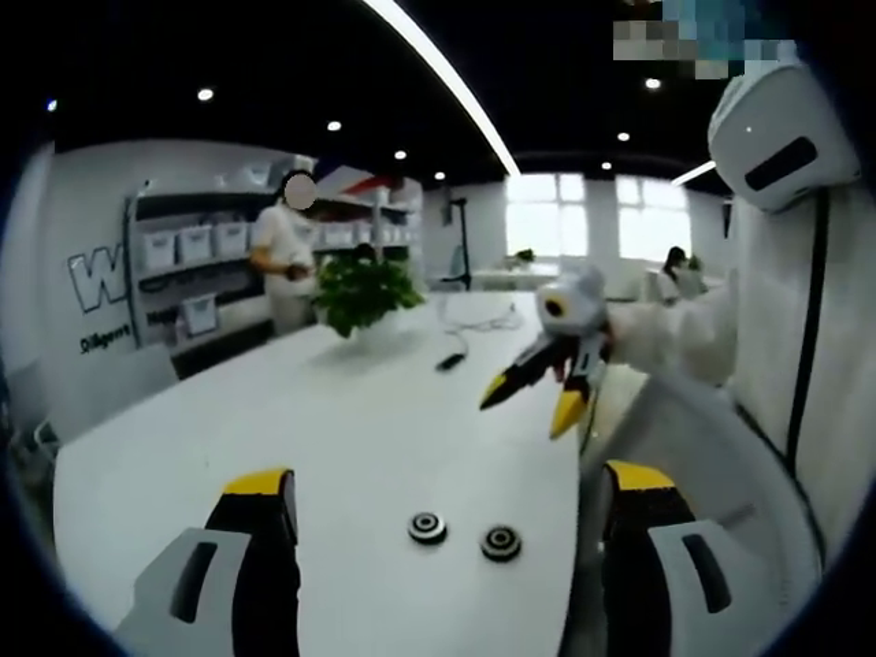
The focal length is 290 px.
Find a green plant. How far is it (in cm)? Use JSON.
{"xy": [363, 288], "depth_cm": 82.0}
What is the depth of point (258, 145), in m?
2.136
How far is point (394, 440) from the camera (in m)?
0.467
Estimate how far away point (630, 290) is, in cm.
444.3
